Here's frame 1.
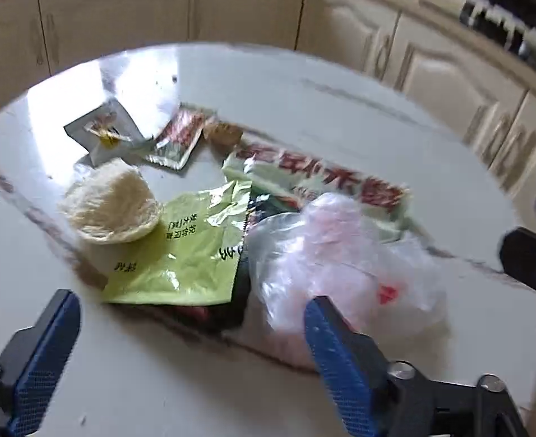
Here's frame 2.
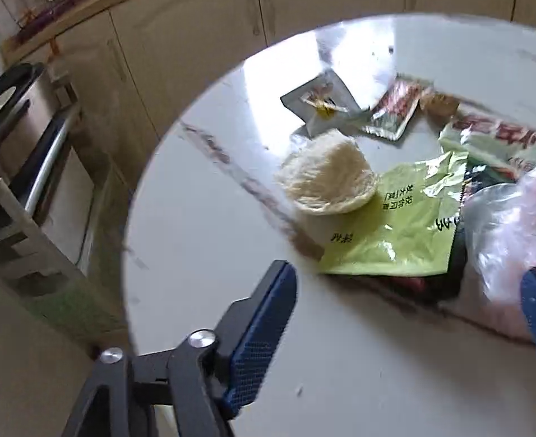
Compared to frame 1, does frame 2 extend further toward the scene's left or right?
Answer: Left
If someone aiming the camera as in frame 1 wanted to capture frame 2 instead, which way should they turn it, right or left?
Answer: Left
